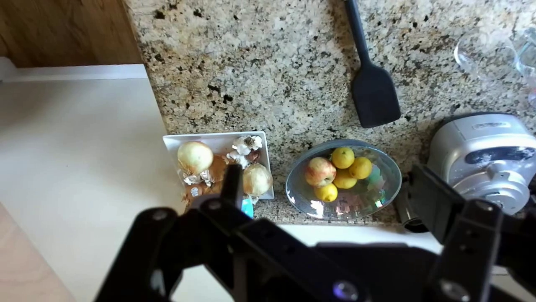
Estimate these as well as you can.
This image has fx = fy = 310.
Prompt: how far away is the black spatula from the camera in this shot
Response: Roughly 0.718 m

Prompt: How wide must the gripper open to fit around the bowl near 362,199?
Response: Roughly 0.289 m

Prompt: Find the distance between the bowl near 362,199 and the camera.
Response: Roughly 0.839 m

